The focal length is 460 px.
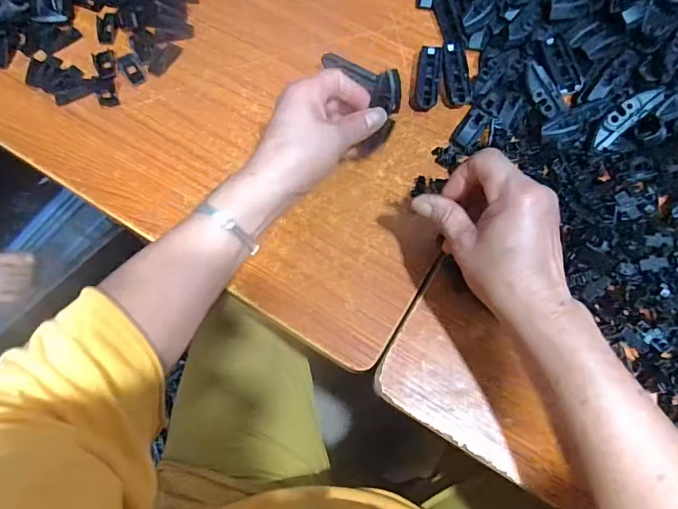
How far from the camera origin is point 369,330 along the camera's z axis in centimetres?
39.0

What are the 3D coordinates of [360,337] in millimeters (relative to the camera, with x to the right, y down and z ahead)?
(18, 70, 388)

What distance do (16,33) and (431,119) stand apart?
0.454 m

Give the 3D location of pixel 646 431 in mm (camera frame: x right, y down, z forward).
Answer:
(175, 100, 260)

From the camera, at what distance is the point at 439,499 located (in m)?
0.483

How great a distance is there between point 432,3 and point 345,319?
354 millimetres

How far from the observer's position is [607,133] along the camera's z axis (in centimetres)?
40.6

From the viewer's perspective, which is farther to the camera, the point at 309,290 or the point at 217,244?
the point at 309,290

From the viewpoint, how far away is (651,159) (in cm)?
41.5

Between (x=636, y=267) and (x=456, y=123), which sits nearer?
(x=636, y=267)

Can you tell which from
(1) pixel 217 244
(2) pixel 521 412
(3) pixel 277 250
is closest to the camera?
(1) pixel 217 244

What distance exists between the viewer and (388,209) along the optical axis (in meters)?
0.423

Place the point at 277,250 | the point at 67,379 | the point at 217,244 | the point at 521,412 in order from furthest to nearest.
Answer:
1. the point at 277,250
2. the point at 521,412
3. the point at 217,244
4. the point at 67,379

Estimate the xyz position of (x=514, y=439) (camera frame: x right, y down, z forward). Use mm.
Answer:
(138, 145, 360)

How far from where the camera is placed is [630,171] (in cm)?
41.7

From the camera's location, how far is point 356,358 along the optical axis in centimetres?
38.1

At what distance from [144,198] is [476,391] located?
0.343 m

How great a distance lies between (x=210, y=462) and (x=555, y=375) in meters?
0.320

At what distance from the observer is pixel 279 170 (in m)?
0.332

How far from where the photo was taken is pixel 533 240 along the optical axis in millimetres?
288

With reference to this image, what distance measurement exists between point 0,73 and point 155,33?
168mm

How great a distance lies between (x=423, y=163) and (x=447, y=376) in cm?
19.9

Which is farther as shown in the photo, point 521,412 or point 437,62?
point 437,62
